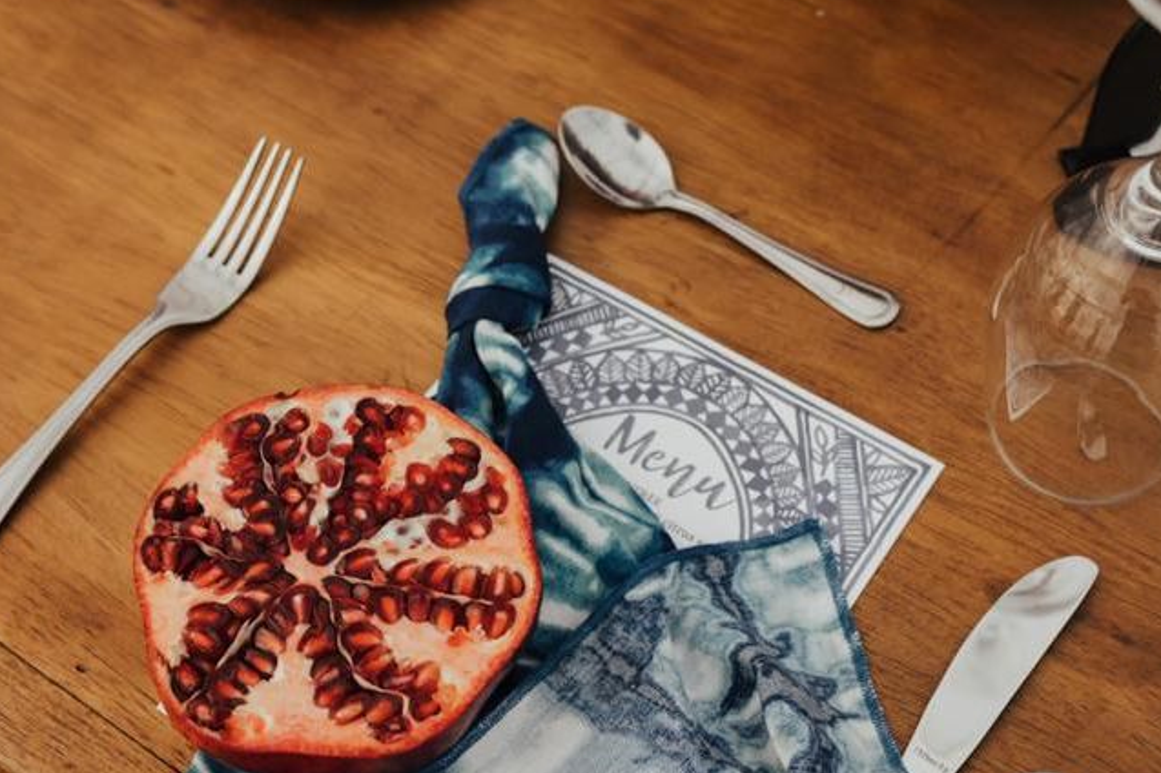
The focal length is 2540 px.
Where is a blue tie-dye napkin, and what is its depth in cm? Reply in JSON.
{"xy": [620, 675], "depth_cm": 76.0}
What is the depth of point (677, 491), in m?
0.810
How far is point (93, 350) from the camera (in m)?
0.848
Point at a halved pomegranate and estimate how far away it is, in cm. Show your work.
Location: (334, 584)
Edges: (177, 726), (491, 442)
Apparent size = sqrt((491 - 177)**2 + (726 - 442)**2) = 423 px
Physical size ~ 12.3 cm
Distance = focal length * physical size / apparent size = 2540 * 12.3 / 423 = 73.9 cm
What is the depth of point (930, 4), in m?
0.945
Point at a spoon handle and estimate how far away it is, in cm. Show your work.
Location: (801, 267)
Edges: (671, 194), (893, 319)
Apparent size = sqrt((893 - 671)**2 + (319 - 194)**2) = 255 px
Physical size ~ 8.6 cm
Distance = focal length * physical size / apparent size = 2540 * 8.6 / 255 = 85.7 cm
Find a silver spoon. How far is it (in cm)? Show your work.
Location: (657, 186)
Edges: (562, 124), (890, 321)
Apparent size = sqrt((890 - 562)**2 + (321 - 124)**2) = 383 px
Physical size ~ 13.3 cm
Distance = focal length * physical size / apparent size = 2540 * 13.3 / 383 = 88.2 cm
